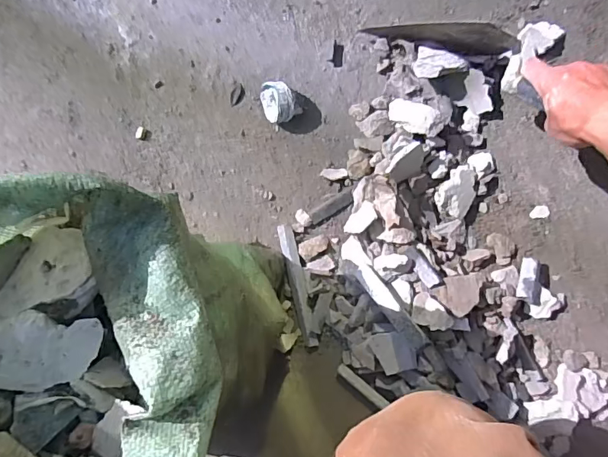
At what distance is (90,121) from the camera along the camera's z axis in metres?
0.654

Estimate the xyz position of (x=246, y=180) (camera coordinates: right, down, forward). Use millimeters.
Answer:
(-78, -65, 621)

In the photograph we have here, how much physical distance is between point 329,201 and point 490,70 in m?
0.255

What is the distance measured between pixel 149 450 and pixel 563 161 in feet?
1.808

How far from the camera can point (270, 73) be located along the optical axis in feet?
2.042

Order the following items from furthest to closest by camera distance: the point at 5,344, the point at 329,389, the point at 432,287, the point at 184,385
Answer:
the point at 329,389 > the point at 432,287 > the point at 5,344 > the point at 184,385

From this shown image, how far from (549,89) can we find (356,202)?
24.2cm

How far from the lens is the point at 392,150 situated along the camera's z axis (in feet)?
1.855

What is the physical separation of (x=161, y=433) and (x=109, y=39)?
577 millimetres

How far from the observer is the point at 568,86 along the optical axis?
0.449 m

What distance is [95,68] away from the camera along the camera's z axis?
0.655m

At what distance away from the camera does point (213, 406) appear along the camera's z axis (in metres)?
0.290

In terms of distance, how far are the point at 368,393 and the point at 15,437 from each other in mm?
386

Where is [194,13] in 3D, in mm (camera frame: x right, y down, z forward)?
(-153, -300, 639)

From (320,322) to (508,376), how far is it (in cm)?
23.2

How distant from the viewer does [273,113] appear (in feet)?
1.988

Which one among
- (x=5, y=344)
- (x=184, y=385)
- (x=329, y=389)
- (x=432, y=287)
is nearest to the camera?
(x=184, y=385)

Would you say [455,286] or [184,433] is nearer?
[184,433]

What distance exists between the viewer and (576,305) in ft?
1.818

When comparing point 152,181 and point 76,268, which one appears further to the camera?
point 152,181

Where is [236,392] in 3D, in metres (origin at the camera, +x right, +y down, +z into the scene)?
(-0.070, 0.171, 0.474)

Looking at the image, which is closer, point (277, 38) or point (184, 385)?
point (184, 385)

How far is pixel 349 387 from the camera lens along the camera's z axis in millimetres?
587
